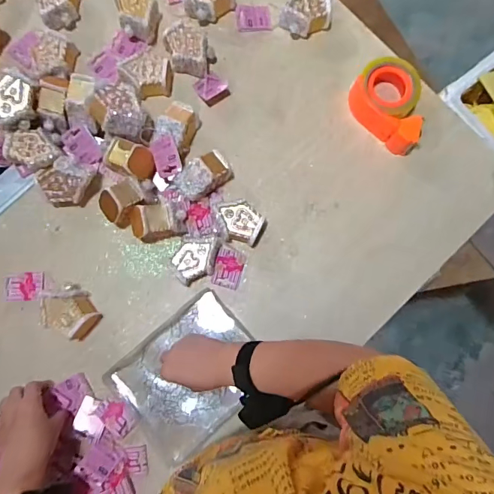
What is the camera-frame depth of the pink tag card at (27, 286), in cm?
68.2
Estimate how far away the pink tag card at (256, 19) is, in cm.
74.9
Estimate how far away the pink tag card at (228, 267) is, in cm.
68.8
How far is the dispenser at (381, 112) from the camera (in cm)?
70.2
